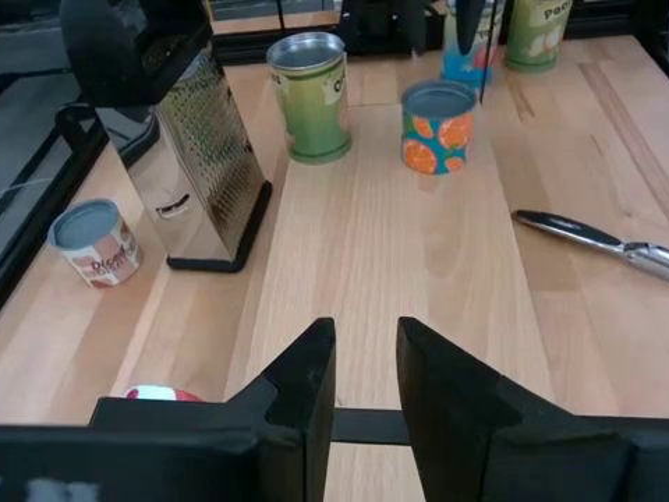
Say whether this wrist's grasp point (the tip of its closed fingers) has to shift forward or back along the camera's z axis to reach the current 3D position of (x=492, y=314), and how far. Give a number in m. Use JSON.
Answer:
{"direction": "forward", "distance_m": 0.205}

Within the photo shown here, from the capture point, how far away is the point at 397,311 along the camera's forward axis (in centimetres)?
32.4

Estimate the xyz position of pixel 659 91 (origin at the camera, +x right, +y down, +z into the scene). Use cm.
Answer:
(38.7, -19.0, 54.5)

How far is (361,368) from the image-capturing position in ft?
0.97

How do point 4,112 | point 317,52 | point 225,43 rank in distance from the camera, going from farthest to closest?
point 4,112
point 225,43
point 317,52

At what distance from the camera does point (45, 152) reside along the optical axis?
7.107 ft

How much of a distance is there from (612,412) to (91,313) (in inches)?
16.77

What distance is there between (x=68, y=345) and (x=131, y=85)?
23.4cm

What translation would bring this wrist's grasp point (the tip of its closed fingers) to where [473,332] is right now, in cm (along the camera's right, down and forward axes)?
(8.7, 3.5, 19.7)

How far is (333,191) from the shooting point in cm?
41.6

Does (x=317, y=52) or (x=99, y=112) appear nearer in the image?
(x=99, y=112)

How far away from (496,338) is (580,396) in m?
0.08

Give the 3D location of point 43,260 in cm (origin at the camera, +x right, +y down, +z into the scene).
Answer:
(-30.2, 0.9, 45.7)

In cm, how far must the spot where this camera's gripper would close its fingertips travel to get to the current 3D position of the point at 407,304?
22.2

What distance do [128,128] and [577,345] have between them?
366mm

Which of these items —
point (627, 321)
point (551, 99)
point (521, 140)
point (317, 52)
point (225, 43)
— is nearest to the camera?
point (627, 321)

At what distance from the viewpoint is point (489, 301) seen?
0.32 metres

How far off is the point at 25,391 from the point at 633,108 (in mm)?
683

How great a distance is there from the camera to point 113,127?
319mm

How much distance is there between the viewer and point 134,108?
0.997 feet

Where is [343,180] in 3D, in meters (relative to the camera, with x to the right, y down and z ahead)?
(0.008, -0.066, 0.425)

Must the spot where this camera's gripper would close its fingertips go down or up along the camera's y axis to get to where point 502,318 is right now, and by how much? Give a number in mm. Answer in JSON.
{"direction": "down", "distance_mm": 26}

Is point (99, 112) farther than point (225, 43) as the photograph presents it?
No

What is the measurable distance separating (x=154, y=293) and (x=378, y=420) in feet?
0.81

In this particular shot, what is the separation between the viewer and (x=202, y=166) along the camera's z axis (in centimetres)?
36.3

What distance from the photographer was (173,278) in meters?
0.42
